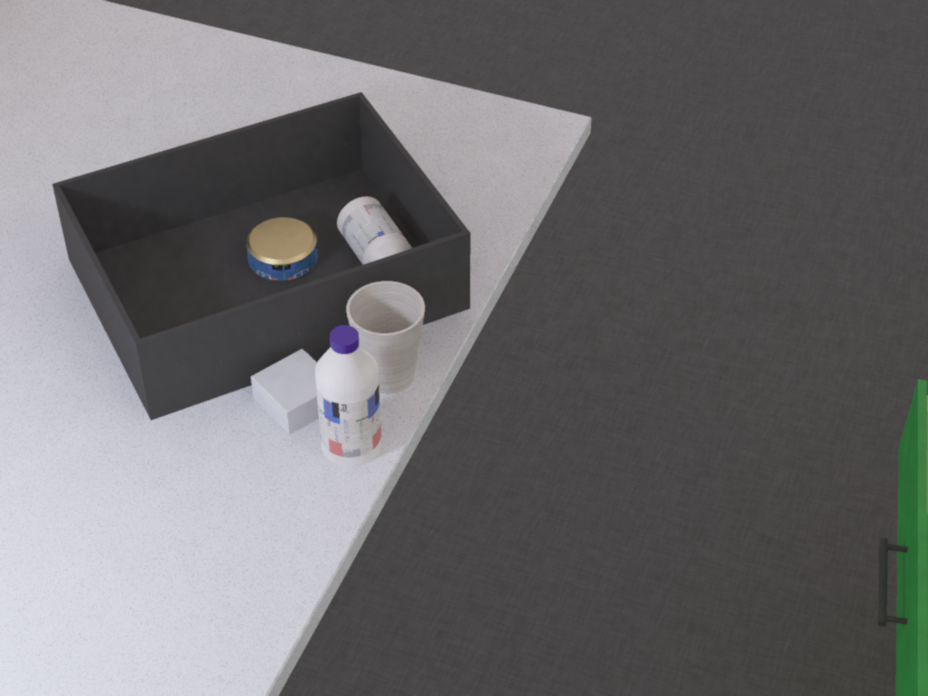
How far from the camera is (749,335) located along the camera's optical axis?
9.721 feet

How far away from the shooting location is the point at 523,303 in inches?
118.91

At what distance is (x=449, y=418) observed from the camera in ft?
9.26

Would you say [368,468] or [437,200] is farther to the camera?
[437,200]

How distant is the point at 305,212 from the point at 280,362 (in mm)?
299

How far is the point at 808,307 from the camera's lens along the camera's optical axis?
9.889 ft

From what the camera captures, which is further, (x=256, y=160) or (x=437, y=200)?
(x=256, y=160)

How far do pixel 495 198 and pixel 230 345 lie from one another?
45.6cm

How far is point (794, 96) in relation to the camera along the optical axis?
3.46 meters

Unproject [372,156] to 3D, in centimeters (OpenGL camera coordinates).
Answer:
(-11.5, 24.3, -212.3)

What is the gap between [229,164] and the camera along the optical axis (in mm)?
2071

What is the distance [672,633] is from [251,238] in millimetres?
935

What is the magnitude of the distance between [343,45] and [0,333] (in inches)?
69.03

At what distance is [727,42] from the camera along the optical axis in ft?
11.79

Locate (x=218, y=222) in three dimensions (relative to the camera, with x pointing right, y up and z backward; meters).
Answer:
(-0.307, 0.157, -2.104)

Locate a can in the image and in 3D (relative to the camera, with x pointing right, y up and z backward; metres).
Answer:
[282, 249], at (-0.218, 0.118, -2.015)

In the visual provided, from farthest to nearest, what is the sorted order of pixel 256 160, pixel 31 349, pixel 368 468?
pixel 256 160
pixel 31 349
pixel 368 468

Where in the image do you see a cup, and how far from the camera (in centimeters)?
(389, 316), 190.3 centimeters

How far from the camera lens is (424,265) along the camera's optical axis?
75.35 inches
